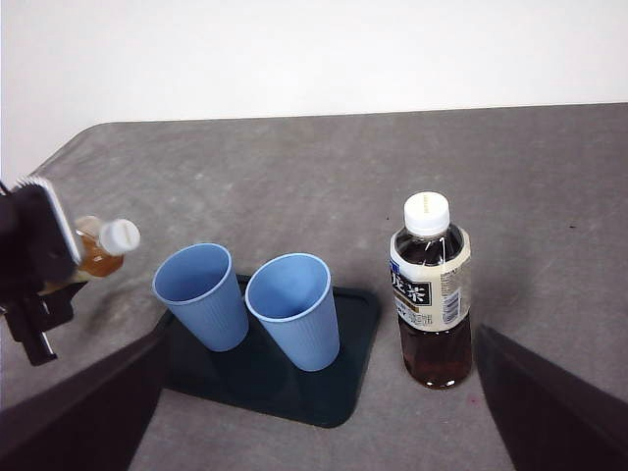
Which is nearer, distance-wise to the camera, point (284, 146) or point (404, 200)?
point (404, 200)

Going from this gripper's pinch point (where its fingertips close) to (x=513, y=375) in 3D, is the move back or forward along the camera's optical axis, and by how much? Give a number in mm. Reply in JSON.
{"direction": "back", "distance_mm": 24}

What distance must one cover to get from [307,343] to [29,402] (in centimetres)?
34.7

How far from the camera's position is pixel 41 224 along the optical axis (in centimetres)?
32.1

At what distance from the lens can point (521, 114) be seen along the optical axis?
2.360 feet

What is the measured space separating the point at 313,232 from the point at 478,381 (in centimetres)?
29.3

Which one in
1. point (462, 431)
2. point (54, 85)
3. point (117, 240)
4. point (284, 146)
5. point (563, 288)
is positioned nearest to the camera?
point (117, 240)

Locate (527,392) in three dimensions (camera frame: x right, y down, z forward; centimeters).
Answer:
(4.4, 3.4, 9.4)

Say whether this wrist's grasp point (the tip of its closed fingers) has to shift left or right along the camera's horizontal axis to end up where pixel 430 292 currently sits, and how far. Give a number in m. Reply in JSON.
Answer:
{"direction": "right", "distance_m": 0.079}

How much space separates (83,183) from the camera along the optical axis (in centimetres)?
85.1

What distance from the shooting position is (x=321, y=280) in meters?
0.434

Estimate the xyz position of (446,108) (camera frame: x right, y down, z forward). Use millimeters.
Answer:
(219, -220, 777)

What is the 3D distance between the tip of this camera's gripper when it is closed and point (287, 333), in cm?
28.7

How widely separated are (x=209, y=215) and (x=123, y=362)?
0.619m

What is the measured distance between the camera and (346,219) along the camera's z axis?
2.057 ft

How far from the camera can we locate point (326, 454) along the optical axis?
40.4 cm

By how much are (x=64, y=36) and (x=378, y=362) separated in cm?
89.4

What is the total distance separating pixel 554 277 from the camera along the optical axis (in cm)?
48.8

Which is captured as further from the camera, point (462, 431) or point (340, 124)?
point (340, 124)

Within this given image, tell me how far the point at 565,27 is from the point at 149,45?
0.720 m

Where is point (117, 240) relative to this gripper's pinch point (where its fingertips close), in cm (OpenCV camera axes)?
(-16.6, -2.4, 23.4)

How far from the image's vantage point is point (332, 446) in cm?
40.8

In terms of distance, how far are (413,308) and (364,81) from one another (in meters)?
0.549

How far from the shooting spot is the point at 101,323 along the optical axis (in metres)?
0.579

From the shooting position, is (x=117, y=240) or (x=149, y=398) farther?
(x=117, y=240)

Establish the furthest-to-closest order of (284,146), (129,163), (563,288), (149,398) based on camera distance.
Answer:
(129,163)
(284,146)
(563,288)
(149,398)

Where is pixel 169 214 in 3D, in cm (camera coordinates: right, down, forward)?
(-25.0, -3.2, 72.5)
